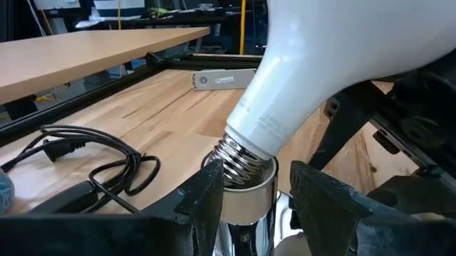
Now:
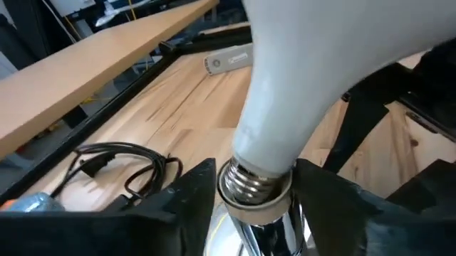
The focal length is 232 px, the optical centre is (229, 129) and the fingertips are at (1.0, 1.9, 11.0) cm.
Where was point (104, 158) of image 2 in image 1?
[72, 144]
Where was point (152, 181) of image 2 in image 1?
[123, 176]
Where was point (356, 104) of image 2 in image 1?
[345, 109]
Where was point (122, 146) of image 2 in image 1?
[97, 134]
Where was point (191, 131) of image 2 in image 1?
[171, 133]
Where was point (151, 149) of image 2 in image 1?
[127, 144]
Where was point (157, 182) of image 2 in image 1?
[127, 177]
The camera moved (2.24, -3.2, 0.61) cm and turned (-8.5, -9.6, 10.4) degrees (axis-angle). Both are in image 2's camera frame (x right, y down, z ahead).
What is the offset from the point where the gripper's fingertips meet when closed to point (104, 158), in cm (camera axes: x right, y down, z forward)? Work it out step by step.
In image 1: (72, 144)
Lens distortion: small
Corrected for the turn = (72, 144) rotated by (8.5, 9.6, -10.4) degrees = (126, 132)
Shift in y = 132 - 158 = -26 px
Pixels from centre = 132 - 129 = 3 px
Depth = (focal length * move down - pixels from centre * move ahead) / shift = (232 * (-3.2) - 3 * 0.61) / (-26) = (-742.4 - 1.83) / (-26) = -744.23 / (-26) = 28.6 cm
Right of the camera ≈ -15.7 cm
Down from the camera ≈ 3.6 cm
From the fingertips = (right, down, depth) - fingertips = (-15.7, 3.6, 28.6) - (1.0, 1.9, 11.0) = (-16.7, 1.7, 17.6) cm
If I closed now, would that point be between the fingertips? no
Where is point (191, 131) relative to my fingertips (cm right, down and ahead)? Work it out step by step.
In image 1: (171, 133)
Lens distortion: small
Corrected for the turn = (171, 133) rotated by (8.5, 9.6, -10.4) degrees = (209, 106)
Shift in y = 106 - 131 = -25 px
Pixels from centre = 106 - 129 = -23 px
Depth = (focal length * move down - pixels from centre * move ahead) / shift = (232 * (-3.2) - (-23) * 0.61) / (-25) = (-742.4 - (-14.03)) / (-25) = -728.37 / (-25) = 29.1 cm
Right of the camera = (x - centre x) * depth / focal length = (191 - 229) * 29.1 / 232 = -4.8 cm
Down from the camera = (y - centre y) * depth / focal length = (131 - 129) * 29.1 / 232 = 0.3 cm
From the fingertips = (right, down, depth) - fingertips = (-4.8, 0.3, 29.1) - (1.0, 1.9, 11.0) = (-5.8, -1.6, 18.1) cm
If I closed now, would that point be between the fingertips? no
